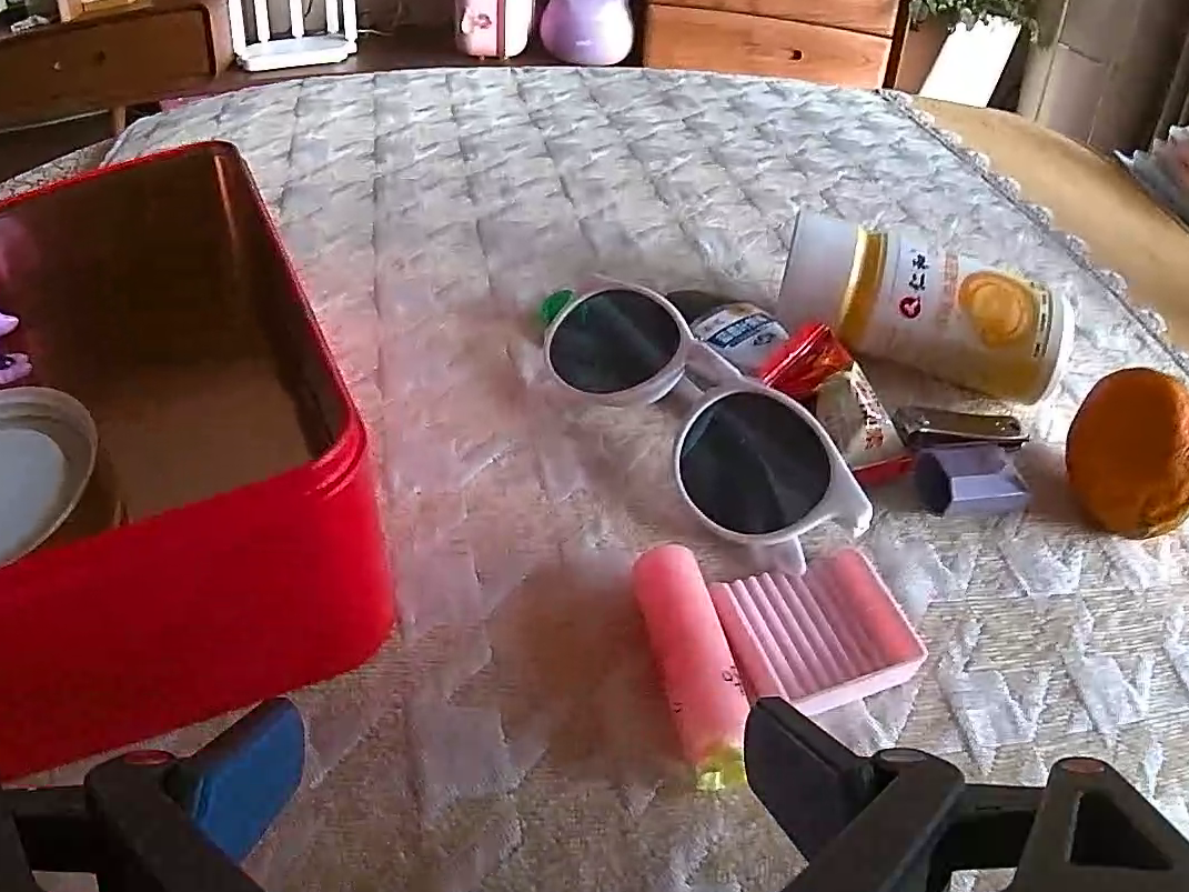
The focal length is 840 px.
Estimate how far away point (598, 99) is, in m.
0.45
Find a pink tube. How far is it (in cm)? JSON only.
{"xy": [685, 650], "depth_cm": 18.2}
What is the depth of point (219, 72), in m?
1.43
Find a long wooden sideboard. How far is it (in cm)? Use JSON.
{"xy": [424, 17], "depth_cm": 160.8}
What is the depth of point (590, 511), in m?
0.23
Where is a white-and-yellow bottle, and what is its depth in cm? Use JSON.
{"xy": [935, 306], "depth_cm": 24.7}
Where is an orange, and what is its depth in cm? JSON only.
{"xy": [1140, 450], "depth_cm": 20.0}
